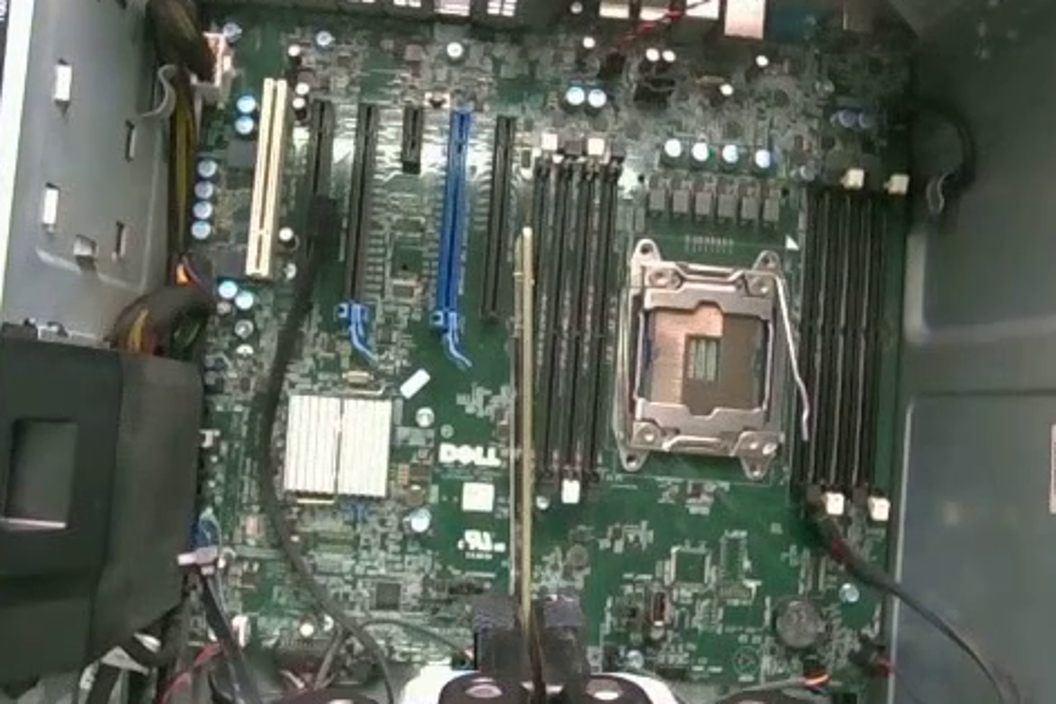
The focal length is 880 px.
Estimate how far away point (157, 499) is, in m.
0.312
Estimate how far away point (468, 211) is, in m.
0.393
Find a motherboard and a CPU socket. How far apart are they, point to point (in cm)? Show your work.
Motherboard: pixel (625, 229), depth ≈ 39.6 cm
CPU socket: pixel (701, 354), depth ≈ 39.2 cm
Offset across the image ≈ 6.5 cm
Depth offset = 39.6 − 39.2 = 0.4 cm
Total distance = √(offset across the image² + depth offset²) = √(6.5² + 0.4²) = 6.5 cm
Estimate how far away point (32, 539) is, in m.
0.248
